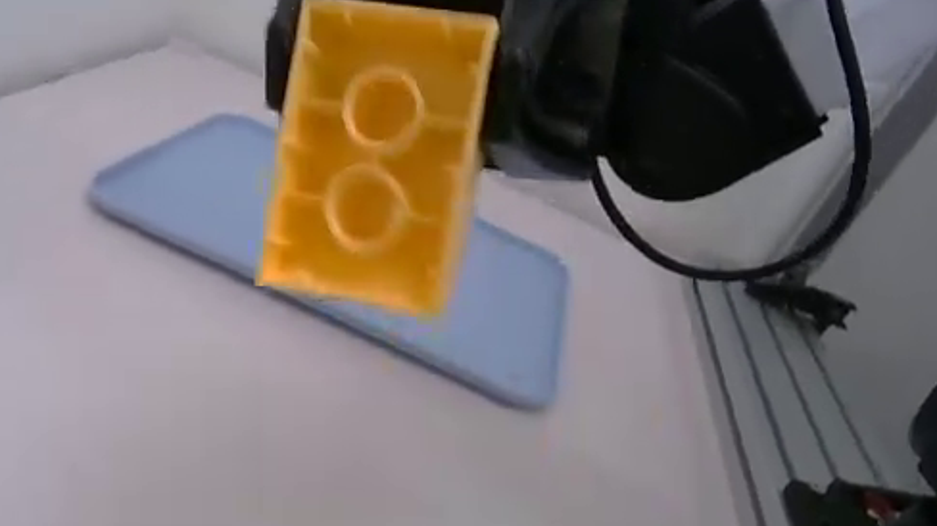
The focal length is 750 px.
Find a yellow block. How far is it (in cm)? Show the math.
Position in the image: (369, 212)
Edge pixels: (358, 299), (401, 7)
Size in pixels = sqrt((401 - 358)^2 + (299 - 7)^2) = 295 px
Actual size ≈ 4.5 cm
Distance = focal length * actual size / size in pixels = 750 * 4.5 / 295 = 11.4 cm
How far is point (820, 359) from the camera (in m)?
0.744
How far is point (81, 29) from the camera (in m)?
0.750
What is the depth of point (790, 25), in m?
0.242
